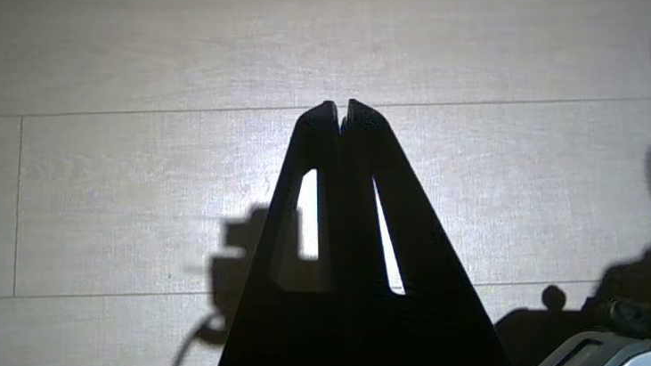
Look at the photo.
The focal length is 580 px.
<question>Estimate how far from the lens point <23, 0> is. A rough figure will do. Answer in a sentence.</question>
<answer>It's 63 cm away.</answer>
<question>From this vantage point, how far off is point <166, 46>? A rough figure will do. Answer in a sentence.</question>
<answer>It's roughly 64 cm from the lens.</answer>
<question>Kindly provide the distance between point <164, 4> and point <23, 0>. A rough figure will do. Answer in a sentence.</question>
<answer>It comes to 16 cm.</answer>
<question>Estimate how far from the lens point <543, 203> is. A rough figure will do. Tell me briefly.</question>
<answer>65 cm or so.</answer>
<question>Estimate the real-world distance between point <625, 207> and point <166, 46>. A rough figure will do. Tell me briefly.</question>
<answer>Just about 54 cm.</answer>
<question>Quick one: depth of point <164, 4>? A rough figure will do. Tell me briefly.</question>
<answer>About 64 cm.</answer>
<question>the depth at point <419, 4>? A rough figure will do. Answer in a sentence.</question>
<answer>I'd estimate 66 cm.</answer>
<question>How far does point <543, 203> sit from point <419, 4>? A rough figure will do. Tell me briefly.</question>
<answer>approx 26 cm</answer>
